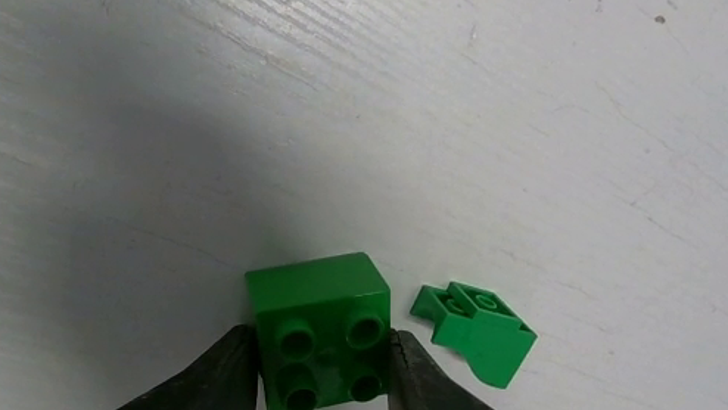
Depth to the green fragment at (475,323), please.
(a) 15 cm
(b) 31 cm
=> (a) 15 cm
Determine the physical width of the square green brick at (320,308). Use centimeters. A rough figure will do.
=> 3 cm.
